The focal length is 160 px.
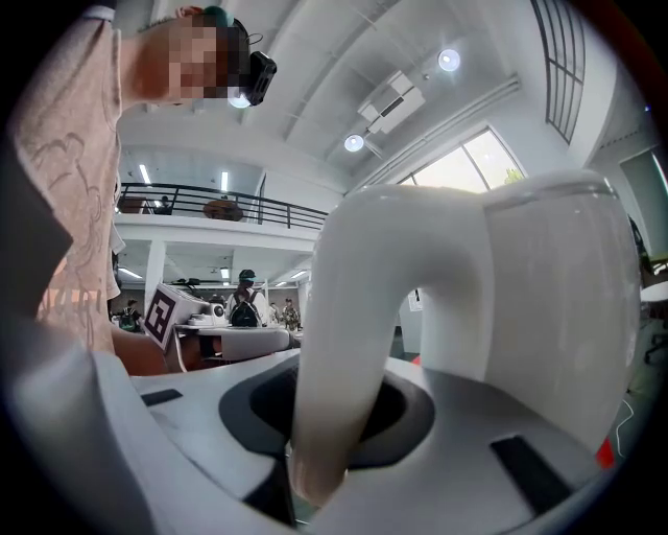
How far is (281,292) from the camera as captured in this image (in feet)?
17.51

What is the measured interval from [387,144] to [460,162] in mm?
1882

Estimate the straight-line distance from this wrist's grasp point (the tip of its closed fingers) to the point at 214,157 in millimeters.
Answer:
4778

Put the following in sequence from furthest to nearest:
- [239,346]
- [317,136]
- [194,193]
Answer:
1. [317,136]
2. [194,193]
3. [239,346]

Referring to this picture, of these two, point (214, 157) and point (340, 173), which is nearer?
point (214, 157)

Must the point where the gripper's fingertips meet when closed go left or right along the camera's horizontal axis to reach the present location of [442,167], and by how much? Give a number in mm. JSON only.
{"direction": "right", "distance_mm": 2562}

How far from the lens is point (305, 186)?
375.2 centimetres

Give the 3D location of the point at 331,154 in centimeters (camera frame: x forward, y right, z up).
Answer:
(382.8, -9.6, 311.1)

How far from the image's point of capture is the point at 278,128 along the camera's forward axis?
3.07 meters

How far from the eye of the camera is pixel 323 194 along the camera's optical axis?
399.6 cm

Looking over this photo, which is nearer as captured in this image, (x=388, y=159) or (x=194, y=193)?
(x=194, y=193)

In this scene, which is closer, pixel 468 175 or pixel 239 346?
pixel 239 346

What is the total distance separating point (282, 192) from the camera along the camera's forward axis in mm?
3356

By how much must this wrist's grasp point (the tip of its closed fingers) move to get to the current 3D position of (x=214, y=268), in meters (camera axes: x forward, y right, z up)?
(3.075, -2.821, 0.016)

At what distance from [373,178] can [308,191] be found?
1779 mm

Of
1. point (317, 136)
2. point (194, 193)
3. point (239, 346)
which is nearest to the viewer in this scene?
point (239, 346)

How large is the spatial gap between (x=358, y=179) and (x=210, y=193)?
3.91 metres

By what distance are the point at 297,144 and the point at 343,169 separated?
1.57 metres

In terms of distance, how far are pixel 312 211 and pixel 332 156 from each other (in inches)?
74.45

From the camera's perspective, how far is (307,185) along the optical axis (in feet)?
12.45

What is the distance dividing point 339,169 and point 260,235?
131.71 inches

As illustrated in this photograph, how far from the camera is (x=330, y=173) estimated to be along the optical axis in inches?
164.35

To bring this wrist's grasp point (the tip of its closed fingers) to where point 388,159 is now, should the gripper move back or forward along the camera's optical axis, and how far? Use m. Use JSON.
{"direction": "forward", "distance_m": 3.271}

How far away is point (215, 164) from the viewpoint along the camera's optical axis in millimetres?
3015

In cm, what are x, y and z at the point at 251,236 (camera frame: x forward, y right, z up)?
(254.6, -146.7, 52.1)

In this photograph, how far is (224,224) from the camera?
2.25 m

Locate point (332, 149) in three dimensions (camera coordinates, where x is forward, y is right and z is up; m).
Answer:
(3.764, -0.067, 3.207)
